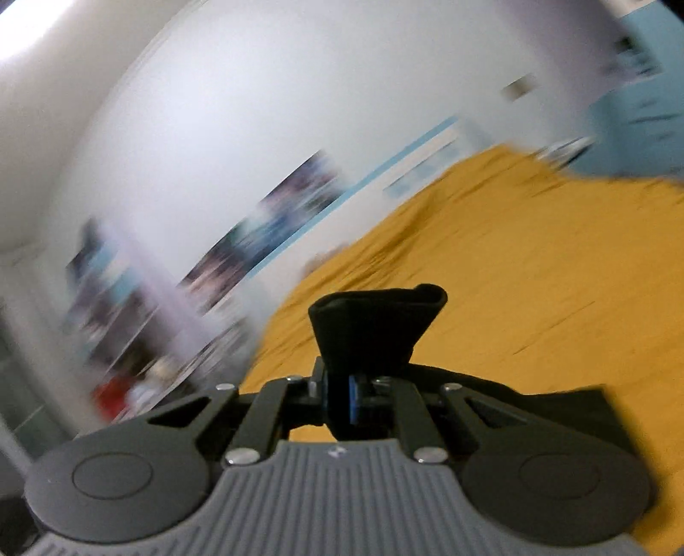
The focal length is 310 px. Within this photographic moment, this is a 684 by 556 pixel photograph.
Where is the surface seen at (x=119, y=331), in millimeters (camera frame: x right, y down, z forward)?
(-1684, 350, 2046)

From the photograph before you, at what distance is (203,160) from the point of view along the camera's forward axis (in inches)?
69.22

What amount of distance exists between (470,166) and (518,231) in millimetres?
641

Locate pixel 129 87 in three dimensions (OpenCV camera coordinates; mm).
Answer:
(-1509, -1446, 1620)

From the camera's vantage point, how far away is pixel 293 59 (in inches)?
58.34

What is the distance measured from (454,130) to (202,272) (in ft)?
5.810

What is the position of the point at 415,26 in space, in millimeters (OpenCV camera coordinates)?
(437, -1443, 1307)

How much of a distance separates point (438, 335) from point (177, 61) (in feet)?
7.302

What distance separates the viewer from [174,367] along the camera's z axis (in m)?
1.950

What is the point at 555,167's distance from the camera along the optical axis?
984 mm

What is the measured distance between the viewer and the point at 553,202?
0.802 metres

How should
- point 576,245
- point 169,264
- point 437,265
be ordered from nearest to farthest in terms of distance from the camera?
point 576,245
point 437,265
point 169,264

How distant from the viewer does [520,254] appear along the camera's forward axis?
2.380 feet

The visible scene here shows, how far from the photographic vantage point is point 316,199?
1752mm

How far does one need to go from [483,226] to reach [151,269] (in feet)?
6.874

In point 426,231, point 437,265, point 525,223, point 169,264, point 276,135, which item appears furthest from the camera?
point 169,264

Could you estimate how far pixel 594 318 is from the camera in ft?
1.239

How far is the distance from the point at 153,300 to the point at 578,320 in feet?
7.260

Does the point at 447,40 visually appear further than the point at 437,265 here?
Yes

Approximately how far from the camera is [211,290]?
2037 millimetres

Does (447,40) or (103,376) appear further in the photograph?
(103,376)

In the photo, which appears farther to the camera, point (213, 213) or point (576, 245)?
point (213, 213)

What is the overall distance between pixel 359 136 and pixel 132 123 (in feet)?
5.311
